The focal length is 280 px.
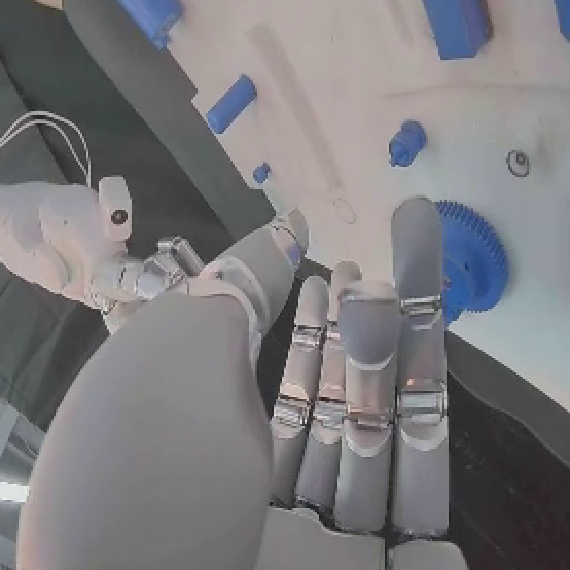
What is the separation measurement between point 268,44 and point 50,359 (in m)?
1.276

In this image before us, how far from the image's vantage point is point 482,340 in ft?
0.581

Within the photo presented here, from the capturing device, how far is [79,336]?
0.945 m

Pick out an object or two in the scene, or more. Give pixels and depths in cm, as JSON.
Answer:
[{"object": "blue gear", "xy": [472, 260], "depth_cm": 12.8}]

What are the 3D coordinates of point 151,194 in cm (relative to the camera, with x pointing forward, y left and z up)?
(90.7, 46.0, 27.1)

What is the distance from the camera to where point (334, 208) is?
0.227 meters

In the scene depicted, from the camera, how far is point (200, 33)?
0.641ft

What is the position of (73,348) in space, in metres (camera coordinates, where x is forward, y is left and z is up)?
(0.949, 0.892, -0.190)

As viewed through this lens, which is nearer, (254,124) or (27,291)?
(254,124)

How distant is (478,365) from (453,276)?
0.335 feet

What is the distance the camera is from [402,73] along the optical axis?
0.110 metres

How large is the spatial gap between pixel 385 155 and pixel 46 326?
1.274 meters

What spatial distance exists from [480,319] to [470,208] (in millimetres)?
74

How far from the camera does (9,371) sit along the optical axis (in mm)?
799

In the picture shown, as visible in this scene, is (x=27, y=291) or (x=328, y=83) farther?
(x=27, y=291)

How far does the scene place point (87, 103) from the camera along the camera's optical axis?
711 mm

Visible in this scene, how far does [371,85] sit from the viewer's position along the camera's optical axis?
128mm
